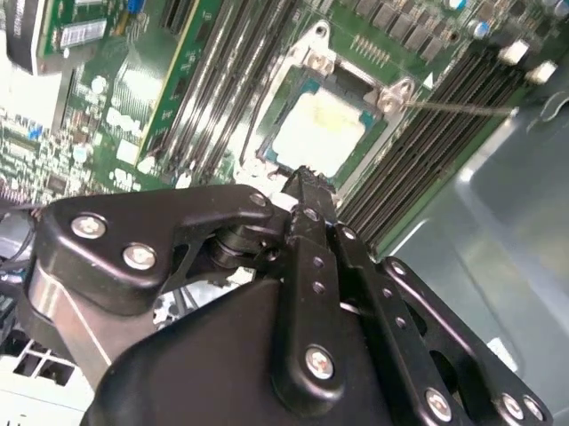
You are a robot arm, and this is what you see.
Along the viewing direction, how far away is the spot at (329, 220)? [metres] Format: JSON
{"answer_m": 0.137}

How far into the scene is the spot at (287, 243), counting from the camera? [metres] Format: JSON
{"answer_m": 0.103}

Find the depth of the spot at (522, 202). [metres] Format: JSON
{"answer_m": 0.177}

